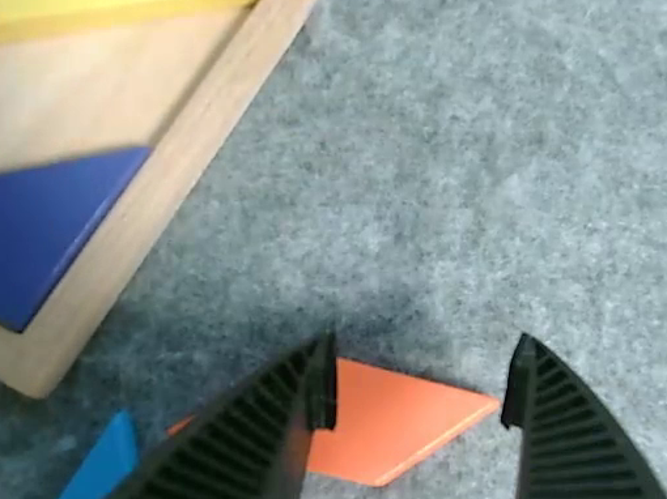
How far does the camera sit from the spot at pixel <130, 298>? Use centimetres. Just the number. 14.2
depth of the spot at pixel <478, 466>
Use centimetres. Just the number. 14.3
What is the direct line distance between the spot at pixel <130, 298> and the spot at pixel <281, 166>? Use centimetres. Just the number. 4.8
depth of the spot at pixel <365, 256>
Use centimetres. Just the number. 15.0
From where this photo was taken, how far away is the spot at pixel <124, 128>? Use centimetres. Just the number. 14.6
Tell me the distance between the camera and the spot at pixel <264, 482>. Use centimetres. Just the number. 8.5
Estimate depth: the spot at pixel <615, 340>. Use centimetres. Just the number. 15.3
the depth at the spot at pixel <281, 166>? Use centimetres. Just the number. 15.2
